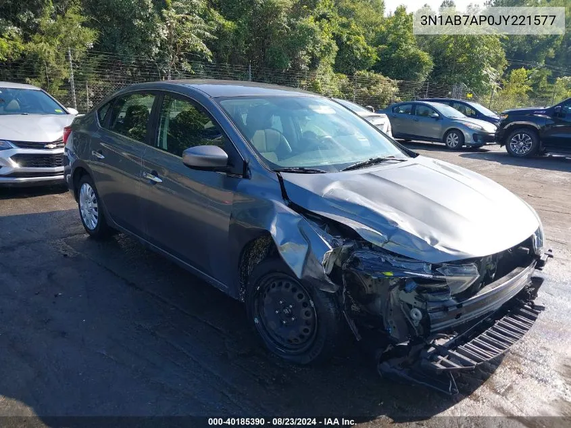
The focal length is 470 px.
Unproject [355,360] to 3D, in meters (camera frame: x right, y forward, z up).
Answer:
(0.48, 3.21, -0.99)

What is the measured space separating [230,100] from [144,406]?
91.6 inches

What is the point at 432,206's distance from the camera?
9.81 ft

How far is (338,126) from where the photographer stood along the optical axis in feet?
13.5

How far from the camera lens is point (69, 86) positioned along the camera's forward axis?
53.0ft

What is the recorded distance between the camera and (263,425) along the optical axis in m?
2.60

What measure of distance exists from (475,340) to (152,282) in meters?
2.82

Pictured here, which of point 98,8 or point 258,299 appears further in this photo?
point 98,8

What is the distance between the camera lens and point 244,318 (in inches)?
147

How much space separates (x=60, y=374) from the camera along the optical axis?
3.00m

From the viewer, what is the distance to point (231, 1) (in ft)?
76.1

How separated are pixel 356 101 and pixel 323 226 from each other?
24362 mm

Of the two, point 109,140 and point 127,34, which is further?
point 127,34

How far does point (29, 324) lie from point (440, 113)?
13739mm

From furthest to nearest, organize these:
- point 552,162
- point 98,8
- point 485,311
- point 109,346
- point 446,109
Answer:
1. point 98,8
2. point 446,109
3. point 552,162
4. point 109,346
5. point 485,311

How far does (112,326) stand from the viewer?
11.7ft

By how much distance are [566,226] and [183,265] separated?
5.24 metres

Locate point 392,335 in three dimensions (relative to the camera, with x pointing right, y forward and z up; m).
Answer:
(0.60, 2.63, -0.67)

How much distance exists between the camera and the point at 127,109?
4.66 meters

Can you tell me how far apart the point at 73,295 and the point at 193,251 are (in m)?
1.23

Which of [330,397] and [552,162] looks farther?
[552,162]

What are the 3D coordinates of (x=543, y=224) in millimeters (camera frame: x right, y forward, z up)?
(3476, 6352, -146)

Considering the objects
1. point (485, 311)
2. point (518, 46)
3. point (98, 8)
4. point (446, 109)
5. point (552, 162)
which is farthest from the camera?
point (518, 46)
